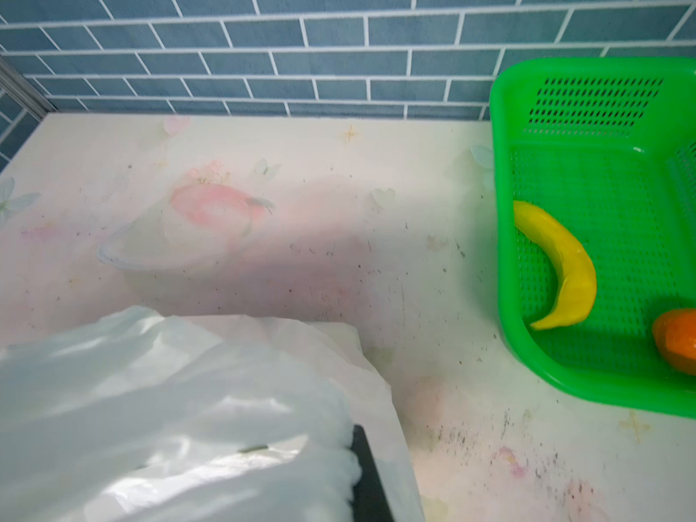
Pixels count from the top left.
Report the depth value at the green basket @ [588, 68]. [millimeters] Digits only.
372
Depth-wise, which is further back, the surface at [239, 139] or the surface at [372, 277]?
surface at [239, 139]
The surface at [372, 277] is how far from the green basket @ [588, 68] in millimeters? Digits only.
357
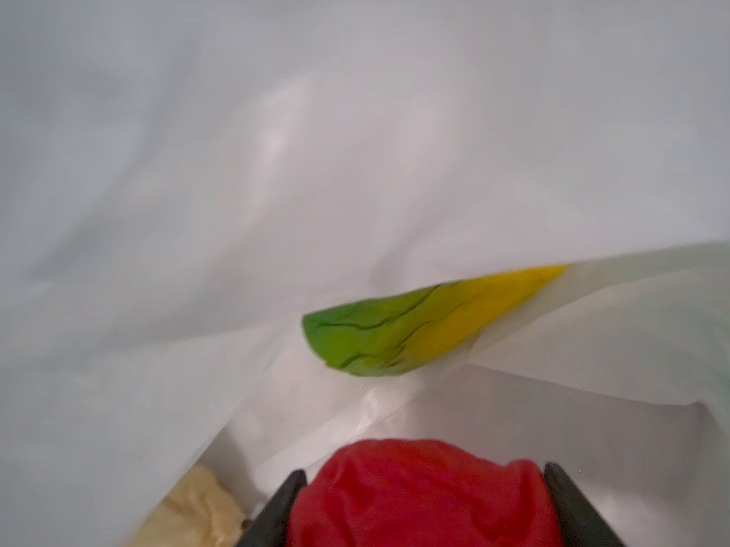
Report the depth value at the yellow-green mango @ [398, 335]. [millimeters] Digits only.
144
Depth-wise, which is further back, the surface at [328, 492] or the surface at [307, 428]?
surface at [307, 428]
The red fruit @ [420, 526] is how far from the surface at [698, 403] in millimeters? Digits only.
130
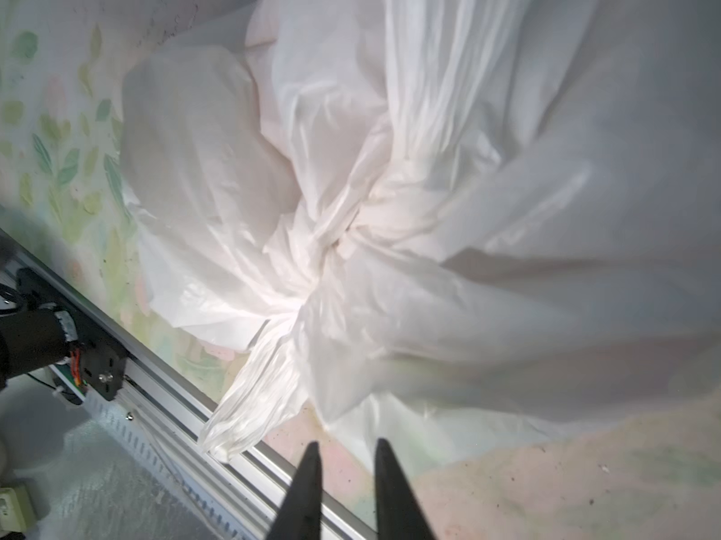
Report the depth value at the surface at [14, 219]. [millimeters] Digits only.
366
Depth-wise, which is further back, the knot @ [339, 244] or the surface at [65, 347]?
surface at [65, 347]
The surface at [51, 515] is how far from the knot @ [339, 244] in millimeters? Digits only.
677
